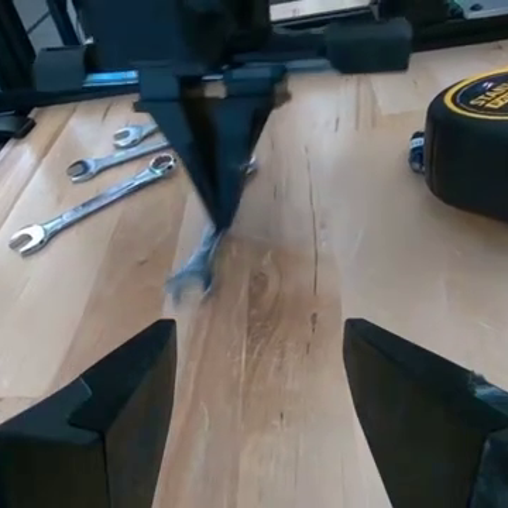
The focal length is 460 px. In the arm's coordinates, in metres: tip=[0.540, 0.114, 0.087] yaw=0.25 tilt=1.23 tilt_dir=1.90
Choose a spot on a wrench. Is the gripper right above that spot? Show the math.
Wrench: pixel (195, 268)
Going straight down, the gripper lands at: (300, 480)
Error right in the picture ≈ -0.042 m
Error up in the picture ≈ 0.112 m
Picture right, in the arm's axes = (cos(yaw), sin(yaw)) = (cos(0.25), sin(0.25)) = (0.969, 0.247)
Picture up, in the arm's axes = (-sin(yaw), cos(yaw)) = (-0.247, 0.969)
Move = error right · picture right + error up · picture up = -0.042 · (0.969, 0.247) + 0.112 · (-0.247, 0.969) = (-0.068, 0.098) m
Goal = tip + move = (0.540, 0.114) + (-0.068, 0.098) = (0.472, 0.212) m
Distance to move = √((-0.068)² + 0.098²) = 0.119 m
Lined up (within 0.02 m)? 0.119 ≥ 0.02, so no
